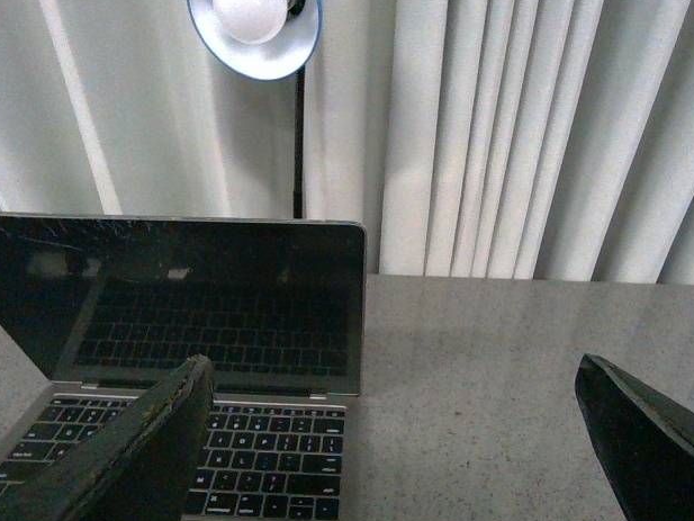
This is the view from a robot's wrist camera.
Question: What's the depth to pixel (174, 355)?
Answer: 39.5 centimeters.

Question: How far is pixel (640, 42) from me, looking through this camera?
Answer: 47.2 centimeters.

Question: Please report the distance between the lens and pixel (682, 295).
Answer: 59.4 centimeters.

